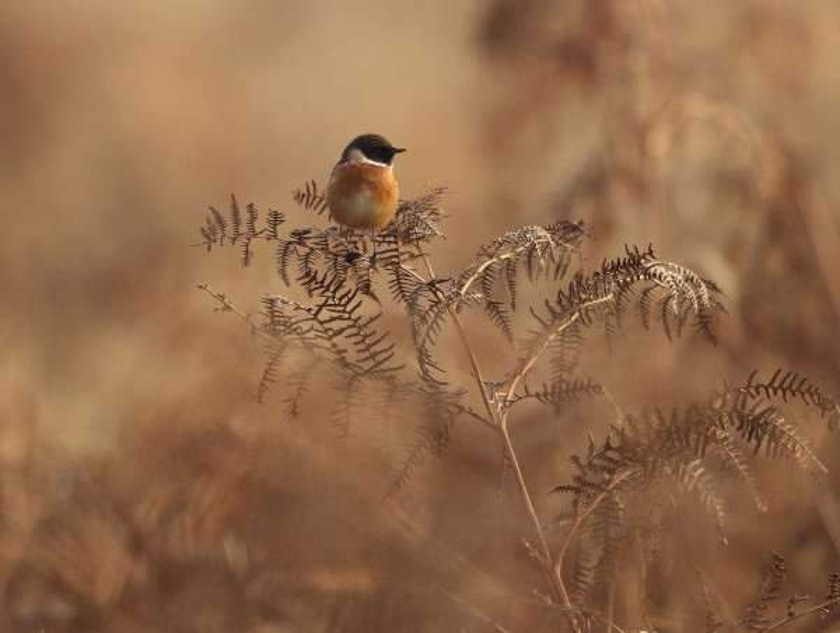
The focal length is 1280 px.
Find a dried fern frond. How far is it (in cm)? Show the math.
Position in the image: (520, 256)
Edge pixels: (454, 290), (585, 231)
Span in pixels = √((585 − 454)² + (290 − 231)²) = 144 px
Actual span ≈ 9.5 cm
Distance = focal length × actual span ÷ span in pixels = 1280 × 9.5 ÷ 144 = 84.4 cm
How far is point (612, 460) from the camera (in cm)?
79.5
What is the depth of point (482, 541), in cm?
112.6
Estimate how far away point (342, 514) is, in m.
1.100
